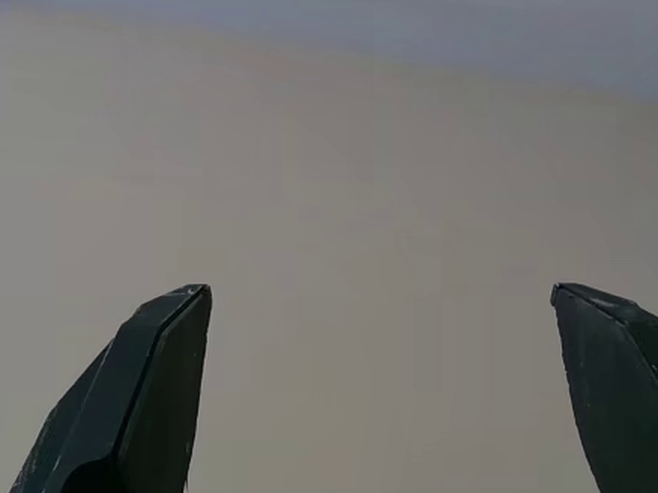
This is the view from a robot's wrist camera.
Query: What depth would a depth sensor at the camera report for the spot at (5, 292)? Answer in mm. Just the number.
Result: 348
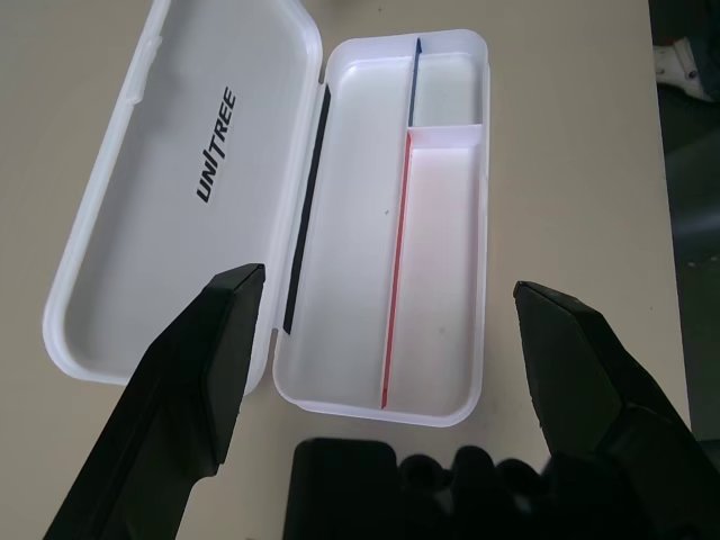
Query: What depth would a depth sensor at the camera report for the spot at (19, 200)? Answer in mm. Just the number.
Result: 281
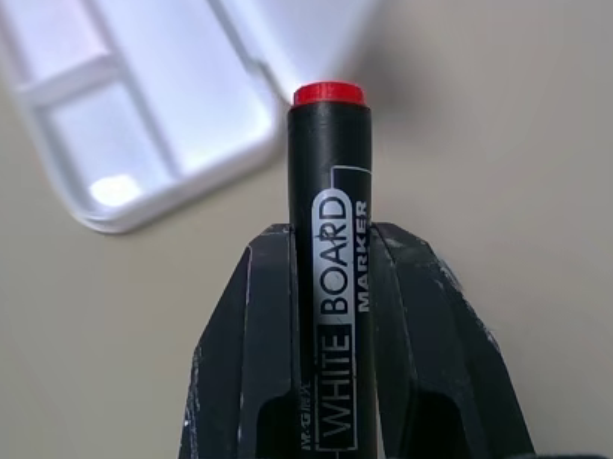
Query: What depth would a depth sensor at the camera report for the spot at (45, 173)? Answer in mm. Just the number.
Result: 220
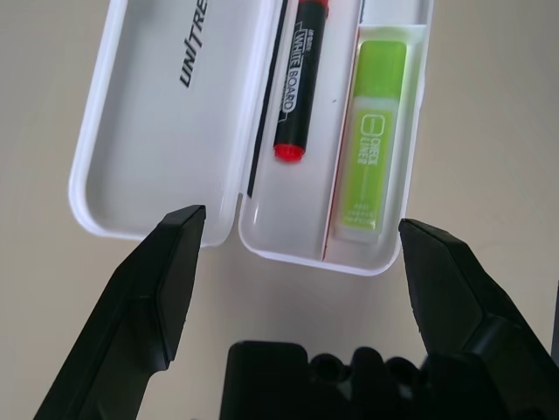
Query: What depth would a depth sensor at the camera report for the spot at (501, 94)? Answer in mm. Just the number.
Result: 181
